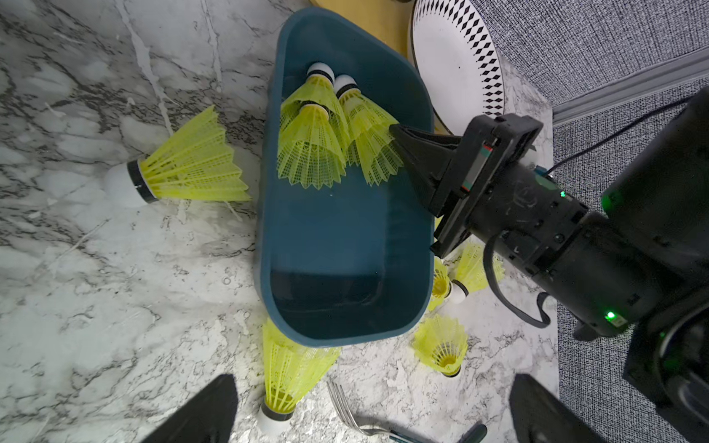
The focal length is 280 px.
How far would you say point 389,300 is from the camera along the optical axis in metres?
0.284

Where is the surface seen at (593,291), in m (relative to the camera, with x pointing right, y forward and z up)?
(0.130, 0.146, -0.036)

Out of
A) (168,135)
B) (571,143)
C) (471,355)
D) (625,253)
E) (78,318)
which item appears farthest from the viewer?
(571,143)

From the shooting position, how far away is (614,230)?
140mm

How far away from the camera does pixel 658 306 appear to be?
131 millimetres

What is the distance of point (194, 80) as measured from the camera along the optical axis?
0.742ft

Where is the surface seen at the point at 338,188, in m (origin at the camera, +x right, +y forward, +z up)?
(-0.015, 0.288, 0.030)

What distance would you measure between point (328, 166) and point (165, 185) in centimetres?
11.5

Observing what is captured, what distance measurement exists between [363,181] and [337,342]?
0.162 m

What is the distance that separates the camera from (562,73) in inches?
23.61

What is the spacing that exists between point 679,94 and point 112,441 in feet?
3.122

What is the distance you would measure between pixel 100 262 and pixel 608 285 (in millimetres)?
298

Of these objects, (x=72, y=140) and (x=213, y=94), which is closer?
(x=72, y=140)

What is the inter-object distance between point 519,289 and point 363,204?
36.8 cm

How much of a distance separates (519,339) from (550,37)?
53.1 centimetres

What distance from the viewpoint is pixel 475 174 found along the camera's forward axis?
0.173 m

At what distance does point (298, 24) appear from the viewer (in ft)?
0.688

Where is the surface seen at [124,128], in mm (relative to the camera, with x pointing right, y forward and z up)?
(-155, 200, 59)

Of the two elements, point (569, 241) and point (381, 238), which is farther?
point (381, 238)

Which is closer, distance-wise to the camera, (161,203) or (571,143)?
(161,203)

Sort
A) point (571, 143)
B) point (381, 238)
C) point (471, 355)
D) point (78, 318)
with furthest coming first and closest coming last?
point (571, 143) > point (471, 355) > point (381, 238) > point (78, 318)

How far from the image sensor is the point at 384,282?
303 mm

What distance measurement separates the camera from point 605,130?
2.052ft
